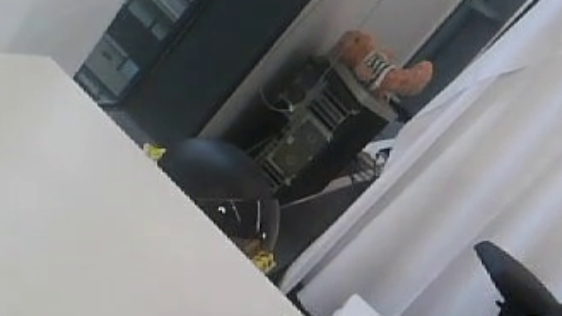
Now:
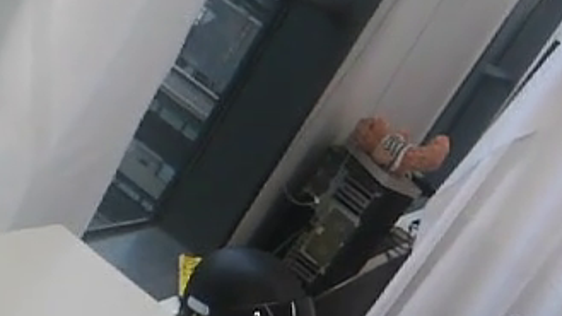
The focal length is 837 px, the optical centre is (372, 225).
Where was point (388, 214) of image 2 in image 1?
[359, 136]
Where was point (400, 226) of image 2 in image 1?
[367, 152]
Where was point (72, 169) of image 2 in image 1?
[72, 7]
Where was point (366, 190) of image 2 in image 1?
[343, 106]
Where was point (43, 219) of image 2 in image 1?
[34, 57]
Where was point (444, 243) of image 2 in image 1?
[415, 169]
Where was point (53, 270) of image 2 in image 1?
[44, 109]
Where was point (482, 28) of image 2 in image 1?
out of view
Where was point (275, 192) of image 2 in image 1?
[251, 93]
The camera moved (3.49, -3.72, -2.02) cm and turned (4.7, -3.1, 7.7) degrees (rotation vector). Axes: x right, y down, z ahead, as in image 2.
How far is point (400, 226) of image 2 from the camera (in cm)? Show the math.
In image 1: (367, 152)
Lens distortion: small
With the camera's turn undone = (367, 152) rotated by (-4.7, 3.1, -7.7) degrees = (407, 219)
Disparity in x = 407 − 400 = 7 px, too small to triangulate
Depth by eye ≈ 300.3 cm
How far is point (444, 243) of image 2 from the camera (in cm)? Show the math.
In image 1: (415, 169)
Lens distortion: small
With the camera's turn undone = (415, 169) rotated by (-4.7, 3.1, -7.7) degrees = (457, 229)
Disparity in y = 229 − 243 = -14 px
Pixels from centre = 229 − 225 = 4 px
Depth = (focal length × move down − pixels from centre × move ahead) ÷ disparity = (837 × (-3.72) − 4 × (-2.02)) ÷ (-14) = (-3113.64 − (-8.08)) ÷ (-14) = -3105.56 ÷ (-14) = 221.8 cm
